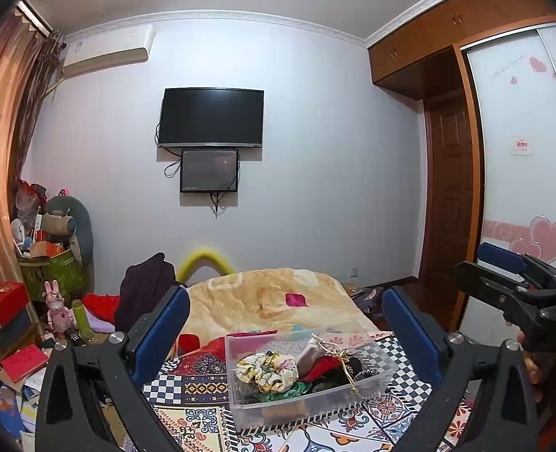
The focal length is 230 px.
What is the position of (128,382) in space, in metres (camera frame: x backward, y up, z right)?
(-0.047, -0.047, -0.045)

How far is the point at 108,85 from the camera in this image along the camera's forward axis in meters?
1.189

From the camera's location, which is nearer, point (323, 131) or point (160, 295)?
point (160, 295)

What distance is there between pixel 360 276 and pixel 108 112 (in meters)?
2.546

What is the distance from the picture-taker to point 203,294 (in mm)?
882

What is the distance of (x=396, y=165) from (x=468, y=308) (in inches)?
57.39

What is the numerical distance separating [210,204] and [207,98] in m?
0.749

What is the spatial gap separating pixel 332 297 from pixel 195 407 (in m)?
0.757

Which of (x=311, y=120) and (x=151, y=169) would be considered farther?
(x=311, y=120)

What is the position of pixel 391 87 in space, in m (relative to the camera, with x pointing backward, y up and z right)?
(-1.793, 1.349, 1.098)

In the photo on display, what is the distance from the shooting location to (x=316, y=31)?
1560mm

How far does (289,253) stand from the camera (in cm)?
179.8

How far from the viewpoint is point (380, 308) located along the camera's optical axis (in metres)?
1.636

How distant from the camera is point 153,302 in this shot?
77.6cm

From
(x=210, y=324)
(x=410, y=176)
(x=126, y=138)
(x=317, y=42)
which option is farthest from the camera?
(x=410, y=176)

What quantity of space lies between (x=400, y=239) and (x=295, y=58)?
1960 mm

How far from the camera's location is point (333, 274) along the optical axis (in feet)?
6.368

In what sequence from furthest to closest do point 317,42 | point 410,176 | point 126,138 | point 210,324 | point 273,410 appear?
1. point 410,176
2. point 317,42
3. point 126,138
4. point 210,324
5. point 273,410

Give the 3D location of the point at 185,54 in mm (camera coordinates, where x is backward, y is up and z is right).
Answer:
(-1326, 1303, -730)

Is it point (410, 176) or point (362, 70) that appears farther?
point (410, 176)

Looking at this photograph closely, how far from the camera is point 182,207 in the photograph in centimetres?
152.6

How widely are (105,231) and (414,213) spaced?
2.795 meters

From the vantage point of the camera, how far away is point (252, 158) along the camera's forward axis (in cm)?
161.2
